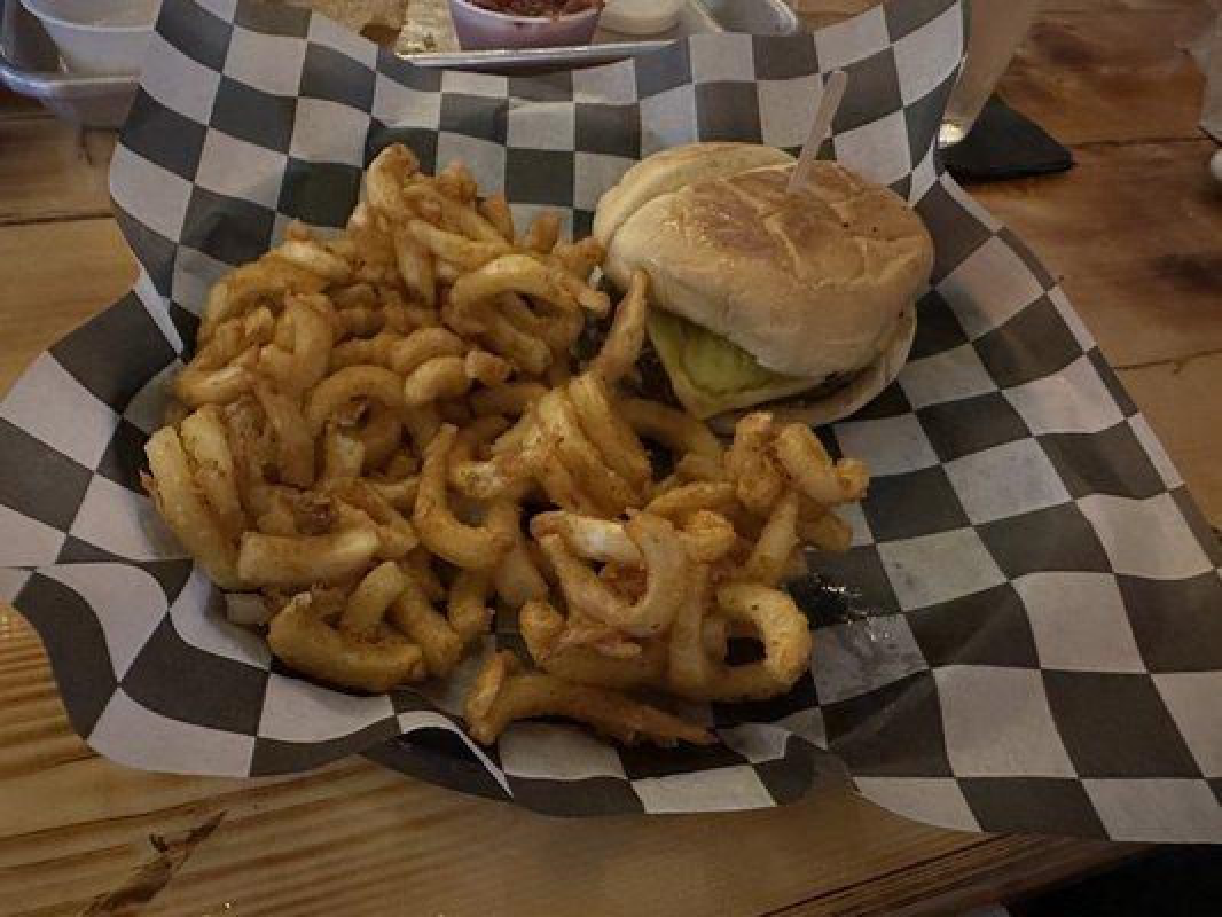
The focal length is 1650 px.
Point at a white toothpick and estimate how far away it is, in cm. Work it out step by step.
Position in the image: (819, 127)
Edges: (792, 193), (842, 72)
Apparent span = √((842 − 792)² + (193 − 72)²) = 131 px
Actual span ≈ 4.4 cm
Distance from the camera = focal length × actual span / apparent span = 1650 × 4.4 / 131 = 55.4 cm
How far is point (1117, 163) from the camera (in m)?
0.75
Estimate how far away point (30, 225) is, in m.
0.60
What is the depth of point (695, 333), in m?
0.58
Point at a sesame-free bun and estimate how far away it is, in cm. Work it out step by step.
Position in the image: (769, 255)
Edges: (601, 202), (913, 299)
Apparent span = √((913 − 601)² + (299 − 202)²) = 327 px
Actual span ≈ 11.3 cm
Distance from the camera = focal length × actual span / apparent span = 1650 × 11.3 / 327 = 57.0 cm
